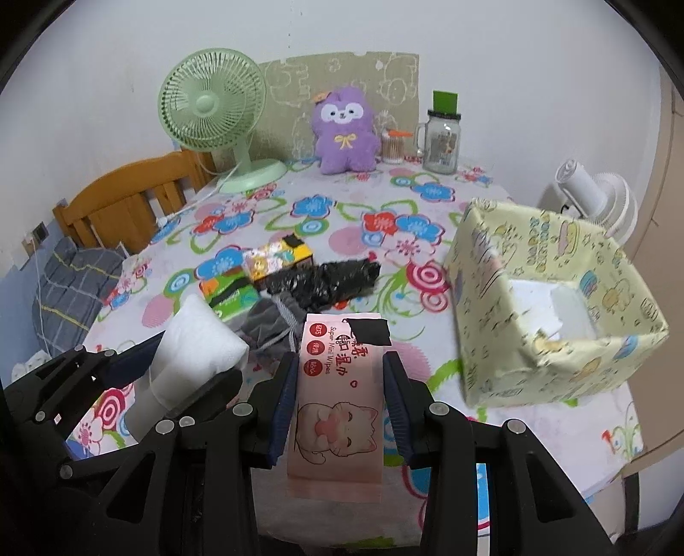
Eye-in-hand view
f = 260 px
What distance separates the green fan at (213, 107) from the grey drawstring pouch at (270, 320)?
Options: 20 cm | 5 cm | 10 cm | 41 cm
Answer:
41 cm
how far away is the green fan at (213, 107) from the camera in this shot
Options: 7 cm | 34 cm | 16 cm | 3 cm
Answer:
34 cm
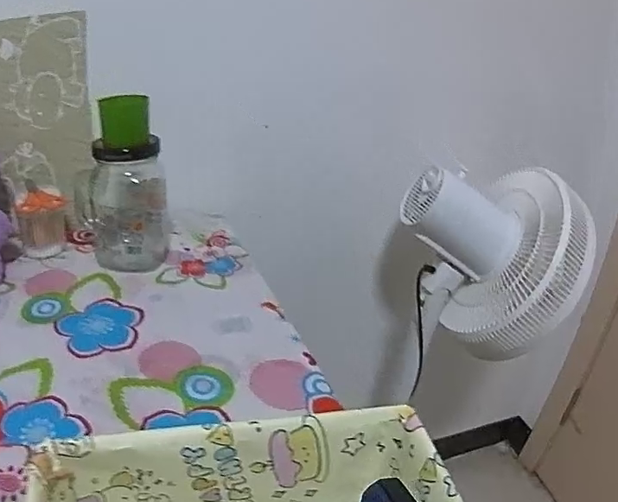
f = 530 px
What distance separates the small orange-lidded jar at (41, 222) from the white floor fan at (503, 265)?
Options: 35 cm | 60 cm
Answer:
60 cm
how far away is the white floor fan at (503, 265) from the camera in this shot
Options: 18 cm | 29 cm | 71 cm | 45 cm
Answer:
71 cm
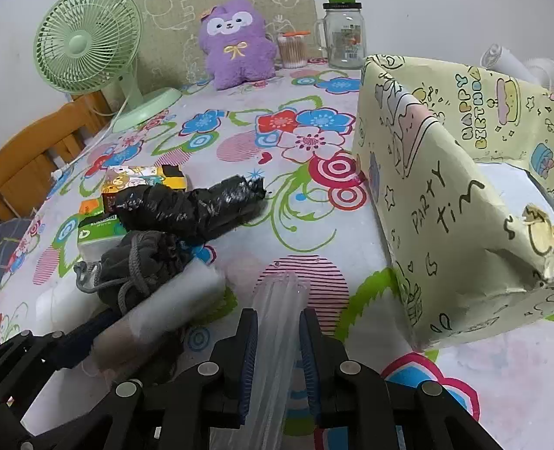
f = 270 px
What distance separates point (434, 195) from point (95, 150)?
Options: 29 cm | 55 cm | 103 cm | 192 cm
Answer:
55 cm
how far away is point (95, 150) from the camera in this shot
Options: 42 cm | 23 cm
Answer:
42 cm
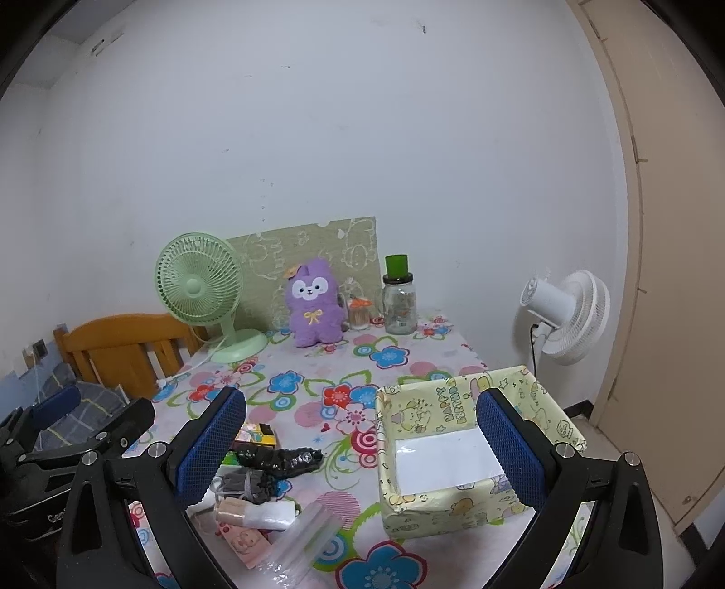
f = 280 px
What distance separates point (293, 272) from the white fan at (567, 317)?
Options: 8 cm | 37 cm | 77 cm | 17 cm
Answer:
77 cm
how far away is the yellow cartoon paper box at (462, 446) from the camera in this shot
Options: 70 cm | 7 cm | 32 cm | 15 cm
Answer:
32 cm
